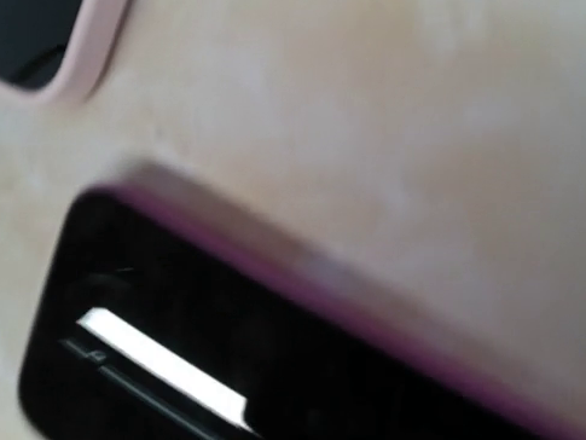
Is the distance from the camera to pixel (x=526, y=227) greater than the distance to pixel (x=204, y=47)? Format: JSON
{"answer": false}

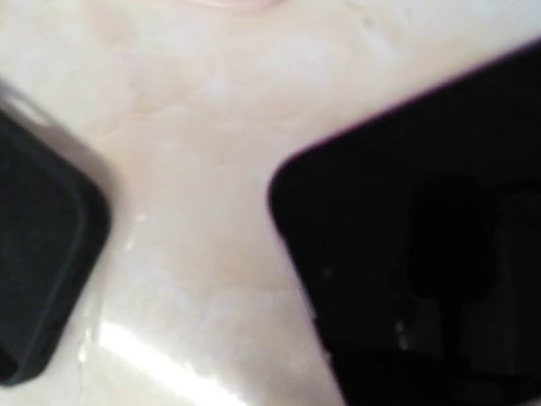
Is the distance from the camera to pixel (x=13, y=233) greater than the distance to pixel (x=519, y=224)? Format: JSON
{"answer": true}

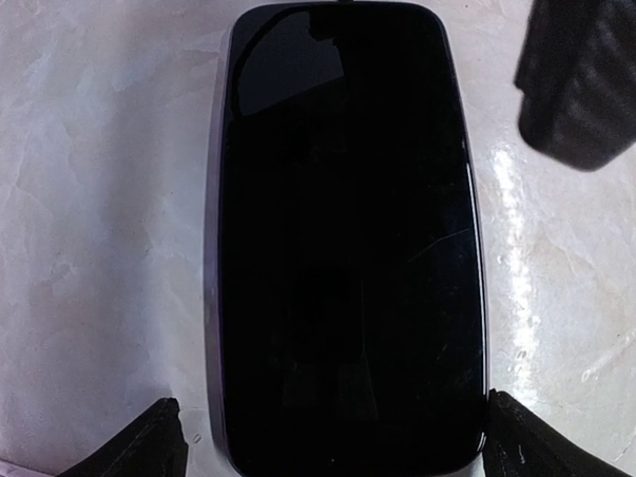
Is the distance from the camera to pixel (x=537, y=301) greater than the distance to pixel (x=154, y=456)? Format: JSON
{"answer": true}

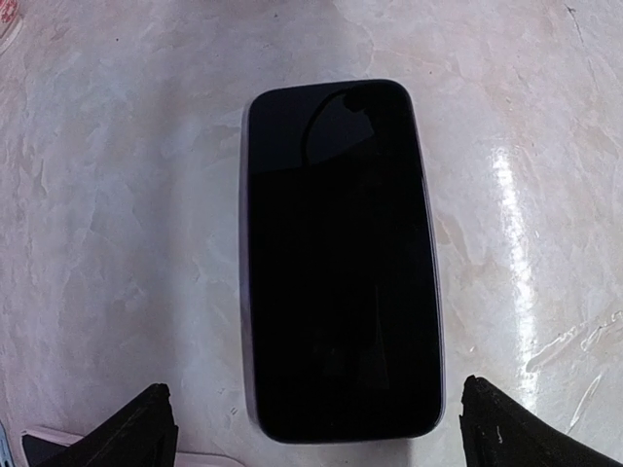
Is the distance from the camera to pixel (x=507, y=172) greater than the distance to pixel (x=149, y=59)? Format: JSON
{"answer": false}

